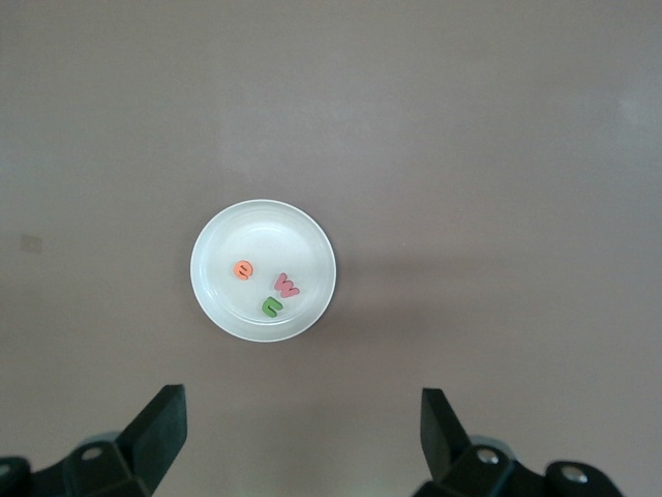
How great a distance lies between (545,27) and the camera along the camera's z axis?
0.519 m

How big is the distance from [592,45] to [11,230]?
833mm

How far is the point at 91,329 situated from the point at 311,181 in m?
0.389

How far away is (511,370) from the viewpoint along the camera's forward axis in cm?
58.7

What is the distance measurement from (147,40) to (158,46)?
0.053ft

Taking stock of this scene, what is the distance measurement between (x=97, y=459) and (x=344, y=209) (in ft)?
1.556

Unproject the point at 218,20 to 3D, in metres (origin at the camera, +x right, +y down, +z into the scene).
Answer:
(-0.150, -0.300, 0.519)

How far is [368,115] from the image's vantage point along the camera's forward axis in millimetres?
537

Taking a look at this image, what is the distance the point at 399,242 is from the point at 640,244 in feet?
1.123

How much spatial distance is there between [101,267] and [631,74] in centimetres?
77.4

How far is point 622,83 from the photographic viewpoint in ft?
1.737

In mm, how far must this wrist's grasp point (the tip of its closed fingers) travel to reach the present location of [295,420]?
483

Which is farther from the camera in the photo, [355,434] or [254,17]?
[355,434]

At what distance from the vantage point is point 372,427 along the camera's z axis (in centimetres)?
60.2

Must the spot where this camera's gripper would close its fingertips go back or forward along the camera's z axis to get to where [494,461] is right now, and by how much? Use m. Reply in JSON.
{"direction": "back", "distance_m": 0.063}

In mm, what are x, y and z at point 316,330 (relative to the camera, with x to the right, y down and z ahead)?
(-26, 117, 582)

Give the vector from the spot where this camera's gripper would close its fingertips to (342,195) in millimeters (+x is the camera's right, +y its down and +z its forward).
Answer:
(24, -135, 389)

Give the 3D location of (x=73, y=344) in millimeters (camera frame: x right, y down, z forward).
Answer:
(-384, 139, 587)

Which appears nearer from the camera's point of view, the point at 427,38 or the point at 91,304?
the point at 427,38

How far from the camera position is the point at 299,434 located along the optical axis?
605 millimetres

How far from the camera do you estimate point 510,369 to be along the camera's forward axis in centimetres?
58.7

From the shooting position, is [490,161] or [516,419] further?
[516,419]

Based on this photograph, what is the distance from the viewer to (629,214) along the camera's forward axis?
1.823ft

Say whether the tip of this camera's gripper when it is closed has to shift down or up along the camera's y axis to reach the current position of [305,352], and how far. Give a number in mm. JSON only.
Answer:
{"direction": "down", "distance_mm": 90}

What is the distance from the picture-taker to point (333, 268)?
1.792 feet
